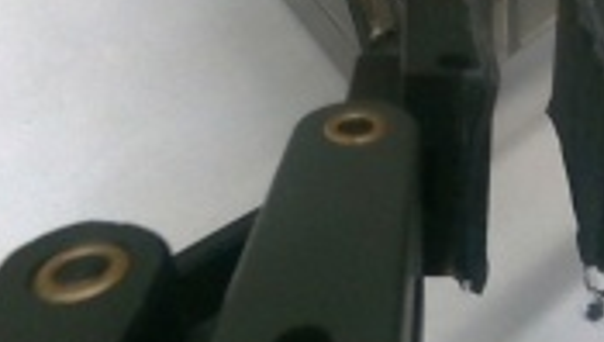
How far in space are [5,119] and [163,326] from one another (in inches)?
6.28

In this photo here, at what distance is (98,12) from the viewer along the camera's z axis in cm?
22.0

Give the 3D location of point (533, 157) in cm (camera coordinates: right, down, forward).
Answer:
(5.6, -0.3, 17.5)

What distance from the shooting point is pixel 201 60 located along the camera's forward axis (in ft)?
0.677

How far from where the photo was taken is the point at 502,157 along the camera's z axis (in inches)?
6.97

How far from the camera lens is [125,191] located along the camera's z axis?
0.641 ft

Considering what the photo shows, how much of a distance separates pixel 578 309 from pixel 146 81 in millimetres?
123

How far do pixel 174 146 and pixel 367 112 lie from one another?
0.124m

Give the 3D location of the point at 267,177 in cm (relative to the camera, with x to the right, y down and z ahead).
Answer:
(-0.7, 0.1, 18.9)

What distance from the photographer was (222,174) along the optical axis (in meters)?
0.192

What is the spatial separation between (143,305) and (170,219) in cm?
12.7

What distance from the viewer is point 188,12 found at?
8.41 inches

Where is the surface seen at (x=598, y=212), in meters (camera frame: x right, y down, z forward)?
(0.035, 0.005, 0.085)

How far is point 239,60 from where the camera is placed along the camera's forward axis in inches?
8.03

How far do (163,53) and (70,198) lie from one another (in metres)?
0.044

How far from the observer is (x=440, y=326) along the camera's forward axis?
16.6cm

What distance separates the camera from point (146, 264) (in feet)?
0.225

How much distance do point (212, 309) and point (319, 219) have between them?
0.057 ft
